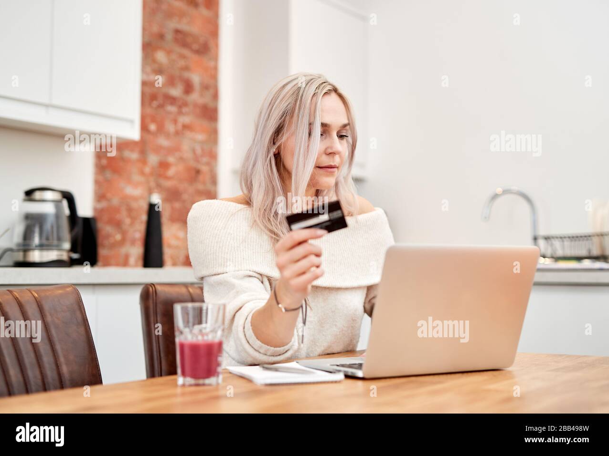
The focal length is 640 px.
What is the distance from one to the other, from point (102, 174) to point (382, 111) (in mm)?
1603

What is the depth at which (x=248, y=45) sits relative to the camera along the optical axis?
3.53 metres

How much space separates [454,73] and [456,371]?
2.64 meters

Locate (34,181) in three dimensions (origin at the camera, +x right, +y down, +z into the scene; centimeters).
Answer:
(-115, -20, 273)

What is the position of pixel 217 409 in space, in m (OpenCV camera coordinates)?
(-0.10, 0.20, 0.71)

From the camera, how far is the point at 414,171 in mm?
3496

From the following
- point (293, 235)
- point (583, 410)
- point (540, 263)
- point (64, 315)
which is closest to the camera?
point (583, 410)

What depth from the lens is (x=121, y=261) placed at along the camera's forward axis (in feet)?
10.1

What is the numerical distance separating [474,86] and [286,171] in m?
2.05

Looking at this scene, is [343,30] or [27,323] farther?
[343,30]

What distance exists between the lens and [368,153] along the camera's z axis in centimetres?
371

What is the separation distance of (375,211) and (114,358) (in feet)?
3.84

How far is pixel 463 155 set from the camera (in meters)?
3.32

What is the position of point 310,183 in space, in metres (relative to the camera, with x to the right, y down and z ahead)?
(0.01, -0.11, 1.55)

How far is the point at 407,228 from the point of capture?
11.5 ft

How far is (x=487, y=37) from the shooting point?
3284mm

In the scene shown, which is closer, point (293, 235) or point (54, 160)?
point (293, 235)

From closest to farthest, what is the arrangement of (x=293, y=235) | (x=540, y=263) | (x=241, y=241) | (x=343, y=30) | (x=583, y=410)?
(x=583, y=410)
(x=293, y=235)
(x=241, y=241)
(x=540, y=263)
(x=343, y=30)

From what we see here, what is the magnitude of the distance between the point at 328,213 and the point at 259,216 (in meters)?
0.57

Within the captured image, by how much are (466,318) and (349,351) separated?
1.56ft

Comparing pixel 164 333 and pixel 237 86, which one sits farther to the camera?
pixel 237 86

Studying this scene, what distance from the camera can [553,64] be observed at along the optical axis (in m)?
3.06

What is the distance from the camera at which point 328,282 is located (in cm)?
142
